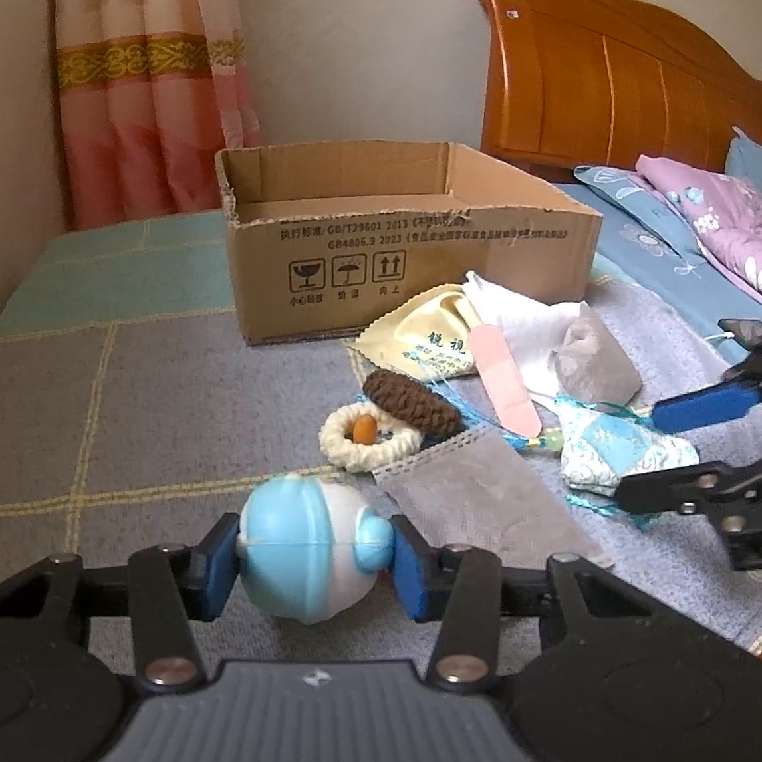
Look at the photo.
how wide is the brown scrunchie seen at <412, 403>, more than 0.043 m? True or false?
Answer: False
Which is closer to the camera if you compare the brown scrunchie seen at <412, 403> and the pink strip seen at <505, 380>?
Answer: The brown scrunchie
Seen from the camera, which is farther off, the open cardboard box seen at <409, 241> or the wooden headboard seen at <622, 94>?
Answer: The wooden headboard
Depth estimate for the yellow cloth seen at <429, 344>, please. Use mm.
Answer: 278 mm
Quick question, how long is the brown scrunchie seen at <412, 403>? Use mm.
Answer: 47 mm
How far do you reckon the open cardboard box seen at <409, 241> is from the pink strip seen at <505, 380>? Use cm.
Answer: 9.4 cm
